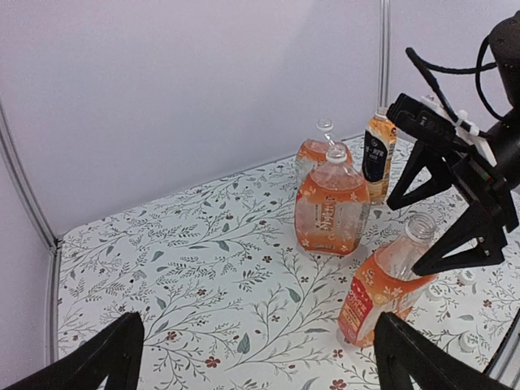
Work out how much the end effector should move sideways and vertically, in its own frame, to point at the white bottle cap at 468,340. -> right 30.1 cm, then down 22.5 cm
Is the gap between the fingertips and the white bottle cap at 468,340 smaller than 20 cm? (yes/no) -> no
